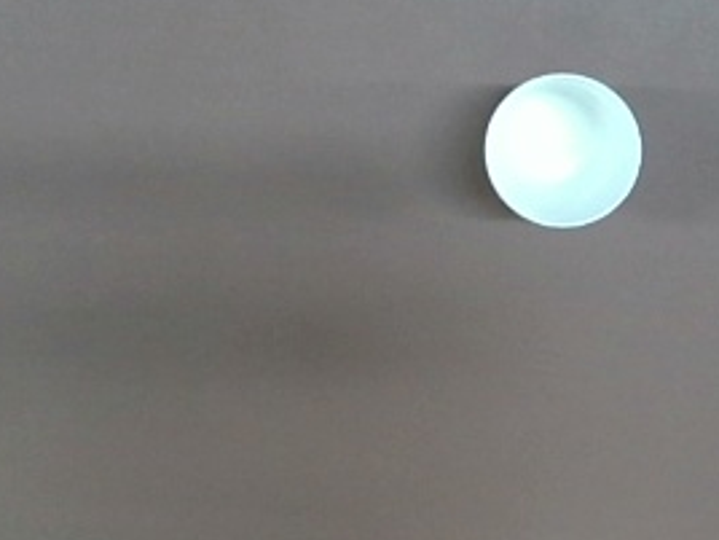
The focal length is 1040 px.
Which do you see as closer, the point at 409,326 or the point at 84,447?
the point at 409,326

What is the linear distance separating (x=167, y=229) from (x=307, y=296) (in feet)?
0.298

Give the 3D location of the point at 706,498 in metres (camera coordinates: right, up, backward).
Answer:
(0.209, -0.137, -0.617)

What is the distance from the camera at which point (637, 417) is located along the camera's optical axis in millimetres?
611

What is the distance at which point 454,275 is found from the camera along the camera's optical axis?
606mm

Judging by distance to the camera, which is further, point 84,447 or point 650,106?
point 84,447

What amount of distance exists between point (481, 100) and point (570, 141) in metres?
0.056

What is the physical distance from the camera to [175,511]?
66.0 centimetres

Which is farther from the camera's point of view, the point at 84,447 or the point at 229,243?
the point at 84,447

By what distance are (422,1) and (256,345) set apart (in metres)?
0.224

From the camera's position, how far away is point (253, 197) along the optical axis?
2.002 feet

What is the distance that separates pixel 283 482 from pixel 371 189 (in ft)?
0.619

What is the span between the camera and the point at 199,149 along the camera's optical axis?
607 millimetres

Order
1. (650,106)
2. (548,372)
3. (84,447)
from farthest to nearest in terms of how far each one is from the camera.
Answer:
(84,447) → (548,372) → (650,106)

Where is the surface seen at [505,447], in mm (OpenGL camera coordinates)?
(88, -106, -625)

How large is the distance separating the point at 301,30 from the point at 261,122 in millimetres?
57

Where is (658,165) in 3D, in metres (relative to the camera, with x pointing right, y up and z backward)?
(0.170, 0.059, -0.577)

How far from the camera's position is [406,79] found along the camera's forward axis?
23.01 inches

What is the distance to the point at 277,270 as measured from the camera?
2.028 feet

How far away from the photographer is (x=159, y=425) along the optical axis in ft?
2.128

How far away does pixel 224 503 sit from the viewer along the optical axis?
2.149 ft

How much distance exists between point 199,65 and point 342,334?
17.6 cm

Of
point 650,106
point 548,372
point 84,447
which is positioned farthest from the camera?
point 84,447
